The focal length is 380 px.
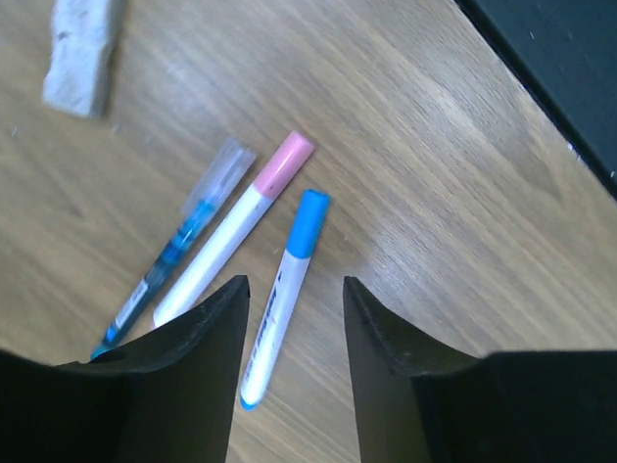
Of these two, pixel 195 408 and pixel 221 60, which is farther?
pixel 221 60

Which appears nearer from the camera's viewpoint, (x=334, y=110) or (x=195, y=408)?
(x=195, y=408)

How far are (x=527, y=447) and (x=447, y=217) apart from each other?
0.522 ft

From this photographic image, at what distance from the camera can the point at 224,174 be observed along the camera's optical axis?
168 mm

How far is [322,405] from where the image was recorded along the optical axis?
213 mm

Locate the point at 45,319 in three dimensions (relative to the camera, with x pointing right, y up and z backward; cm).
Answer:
(-14.2, -4.7, -20.5)

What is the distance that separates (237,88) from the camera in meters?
0.167

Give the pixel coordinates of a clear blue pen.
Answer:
(173, 254)

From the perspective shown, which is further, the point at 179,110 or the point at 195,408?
the point at 179,110

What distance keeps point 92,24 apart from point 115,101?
0.099ft

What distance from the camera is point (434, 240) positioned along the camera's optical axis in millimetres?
182

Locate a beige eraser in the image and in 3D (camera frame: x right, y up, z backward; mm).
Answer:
[82,56], at (-91, 71, -155)

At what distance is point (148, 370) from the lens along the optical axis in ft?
0.199

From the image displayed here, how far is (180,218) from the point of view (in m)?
0.185

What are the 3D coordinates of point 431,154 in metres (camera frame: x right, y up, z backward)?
(0.055, 0.034, -0.171)

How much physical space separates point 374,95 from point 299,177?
0.159ft

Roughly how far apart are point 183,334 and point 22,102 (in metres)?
0.154

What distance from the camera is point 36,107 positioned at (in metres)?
0.173

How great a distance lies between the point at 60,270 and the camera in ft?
0.644
